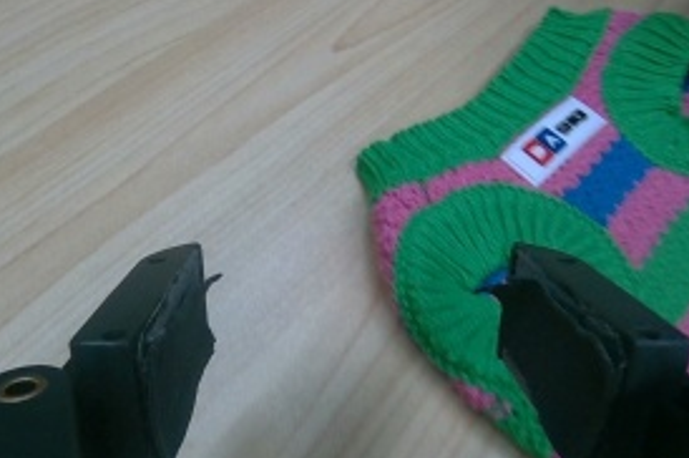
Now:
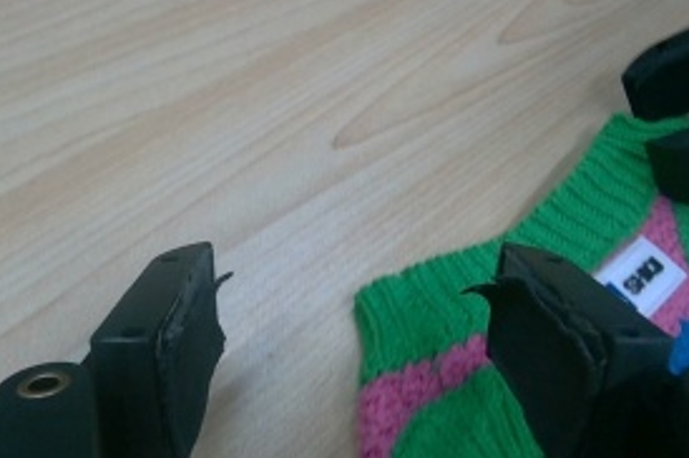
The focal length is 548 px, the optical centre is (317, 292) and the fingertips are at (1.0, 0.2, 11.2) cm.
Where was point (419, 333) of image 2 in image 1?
[409, 168]
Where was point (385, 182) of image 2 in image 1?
[378, 72]
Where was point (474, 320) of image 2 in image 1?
[446, 161]
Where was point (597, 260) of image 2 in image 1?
[537, 115]
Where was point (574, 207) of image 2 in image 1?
[520, 80]
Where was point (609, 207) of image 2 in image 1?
[547, 78]
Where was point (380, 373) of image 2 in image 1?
[385, 192]
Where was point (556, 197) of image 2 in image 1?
[507, 73]
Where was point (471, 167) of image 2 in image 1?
[444, 57]
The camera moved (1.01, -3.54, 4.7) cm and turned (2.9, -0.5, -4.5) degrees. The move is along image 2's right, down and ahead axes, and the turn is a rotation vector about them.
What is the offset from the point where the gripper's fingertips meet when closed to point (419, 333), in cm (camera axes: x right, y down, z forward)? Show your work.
In image 1: (409, 168)
Lens distortion: small
With the camera's turn undone = (409, 168) rotated by (-2.9, 0.5, 4.5) degrees = (421, 204)
Shift in y = 204 − 333 = -129 px
Pixels from centre = 204 − 292 = -88 px
Depth = (focal length × move down − pixels from centre × move ahead) ÷ shift = (548 × (-3.54) − (-88) × 4.7) ÷ (-129) = (-1939.92 − (-413.6)) ÷ (-129) = -1526.32 ÷ (-129) = 11.8 cm
Right of the camera = (x − centre x) × depth ÷ focal length = (419 − 317) × 11.8 ÷ 548 = 2.2 cm
Down from the camera = (y − centre y) × depth ÷ focal length = (333 − 292) × 11.8 ÷ 548 = 0.9 cm
From the fingertips = (right, down, depth) − fingertips = (2.2, 0.9, 11.8) − (1.0, 0.2, 11.2) = (1.2, 0.7, 0.6) cm
Between the fingers? yes
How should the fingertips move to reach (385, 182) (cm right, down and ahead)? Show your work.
In image 1: (378, 72)
Lens distortion: small
With the camera's turn undone = (378, 72) rotated by (-2.9, 0.5, 4.5) degrees = (397, 109)
Shift in y = 109 − 182 = -73 px
Pixels from centre = 109 − 292 = -183 px
Depth = (focal length × move down − pixels from centre × move ahead) ÷ shift = (548 × (-3.54) − (-183) × 4.7) ÷ (-73) = (-1939.92 − (-860.1)) ÷ (-73) = -1079.82 ÷ (-73) = 14.8 cm
Right of the camera = (x − centre x) × depth ÷ focal length = (385 − 317) × 14.8 ÷ 548 = 1.8 cm
Down from the camera = (y − centre y) × depth ÷ focal length = (182 − 292) × 14.8 ÷ 548 = -3.0 cm
From the fingertips = (right, down, depth) − fingertips = (1.8, -3.0, 14.8) − (1.0, 0.2, 11.2) = (0.8, -3.2, 3.6) cm
Between the fingers? no
